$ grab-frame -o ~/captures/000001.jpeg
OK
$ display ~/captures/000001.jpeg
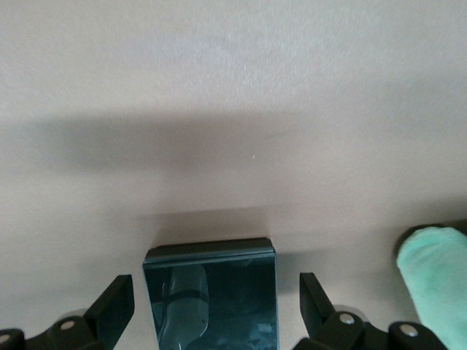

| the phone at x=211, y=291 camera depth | 14.8 cm. |
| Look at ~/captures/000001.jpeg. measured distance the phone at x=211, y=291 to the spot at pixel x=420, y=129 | 14.0 cm. |
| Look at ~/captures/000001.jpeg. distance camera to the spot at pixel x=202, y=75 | 13.5 cm. |
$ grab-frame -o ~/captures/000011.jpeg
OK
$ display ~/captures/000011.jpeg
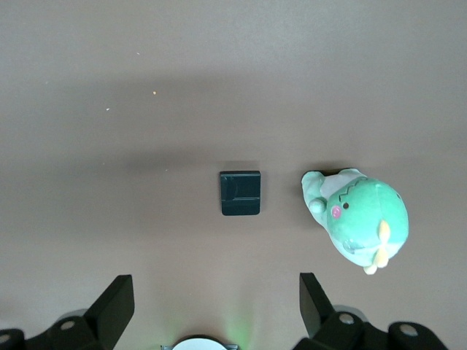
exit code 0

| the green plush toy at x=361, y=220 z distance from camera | 34.8 cm. |
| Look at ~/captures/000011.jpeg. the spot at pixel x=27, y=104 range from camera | 45.2 cm. |
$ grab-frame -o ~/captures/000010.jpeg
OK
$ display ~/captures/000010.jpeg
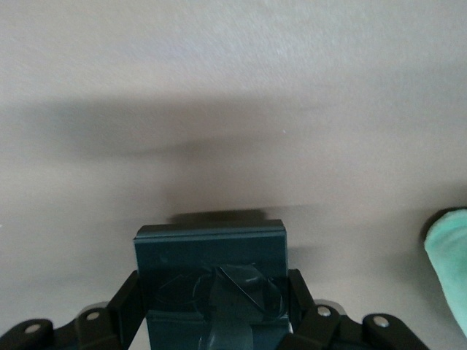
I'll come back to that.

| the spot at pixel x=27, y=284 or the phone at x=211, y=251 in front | The phone at x=211, y=251. |
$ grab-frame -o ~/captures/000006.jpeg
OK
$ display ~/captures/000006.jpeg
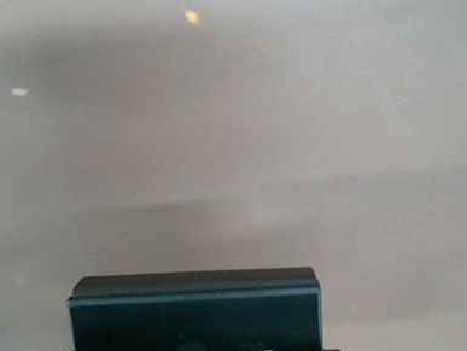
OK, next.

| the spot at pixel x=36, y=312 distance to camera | 24.1 cm. |
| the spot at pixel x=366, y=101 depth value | 21.2 cm. |
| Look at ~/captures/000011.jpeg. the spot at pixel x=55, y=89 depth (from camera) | 44.3 cm. |
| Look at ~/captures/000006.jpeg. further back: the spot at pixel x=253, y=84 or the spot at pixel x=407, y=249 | The spot at pixel x=407, y=249. |
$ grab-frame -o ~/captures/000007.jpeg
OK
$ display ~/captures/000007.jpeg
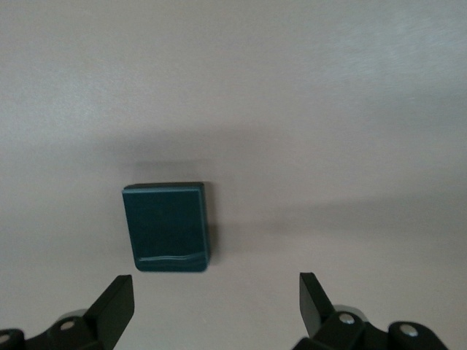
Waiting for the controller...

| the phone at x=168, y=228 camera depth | 24.3 cm. |
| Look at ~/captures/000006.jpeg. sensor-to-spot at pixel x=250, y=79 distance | 20.6 cm. |
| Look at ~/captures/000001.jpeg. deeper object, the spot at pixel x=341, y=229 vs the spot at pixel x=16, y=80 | The spot at pixel x=341, y=229. |
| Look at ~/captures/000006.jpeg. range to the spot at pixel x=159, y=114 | 20.9 cm. |
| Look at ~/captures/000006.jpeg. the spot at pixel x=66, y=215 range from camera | 22.4 cm. |
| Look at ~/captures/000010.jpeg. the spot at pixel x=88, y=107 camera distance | 13.4 cm. |
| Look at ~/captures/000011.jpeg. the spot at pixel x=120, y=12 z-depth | 40.2 cm. |
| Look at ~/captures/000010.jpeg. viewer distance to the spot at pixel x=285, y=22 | 12.6 cm. |
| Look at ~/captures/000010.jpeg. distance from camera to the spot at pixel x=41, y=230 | 15.3 cm. |
